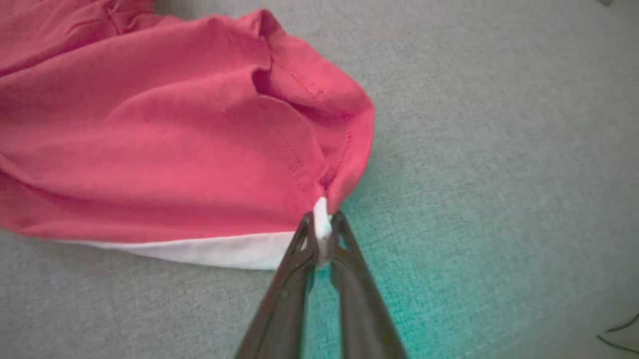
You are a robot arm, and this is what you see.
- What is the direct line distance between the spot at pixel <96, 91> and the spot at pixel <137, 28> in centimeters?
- 4.7 cm
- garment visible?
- yep
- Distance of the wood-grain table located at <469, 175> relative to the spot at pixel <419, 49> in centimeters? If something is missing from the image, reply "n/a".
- n/a
